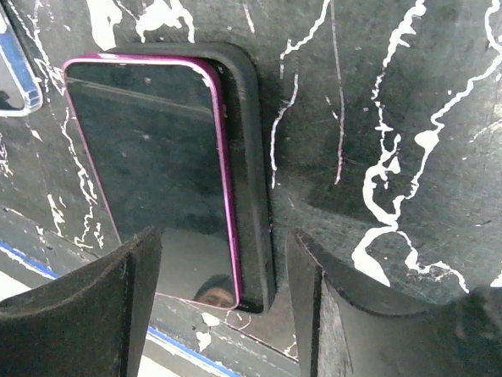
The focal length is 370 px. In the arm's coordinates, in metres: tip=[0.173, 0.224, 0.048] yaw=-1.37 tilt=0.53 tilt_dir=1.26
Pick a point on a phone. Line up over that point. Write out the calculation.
Phone: at (146, 105)
Spot straight below the gripper: (247, 202)
Error right in the picture ≈ -0.042 m
Error up in the picture ≈ 0.042 m
Picture right, in the arm's axes = (cos(yaw), sin(yaw)) = (cos(-1.37), sin(-1.37)) = (0.199, -0.980)
Picture up, in the arm's axes = (-sin(yaw), cos(yaw)) = (0.980, 0.199)
Move = error right × picture right + error up × picture up = -0.042 × (0.199, -0.980) + 0.042 × (0.980, 0.199) = (0.033, 0.050) m
Goal = tip + move = (0.173, 0.224) + (0.033, 0.050) = (0.206, 0.274) m
Length of the move = √(0.033² + 0.050²) = 0.060 m
Lined up before the move (within 0.02 m)? 0.060 ≥ 0.02, so no
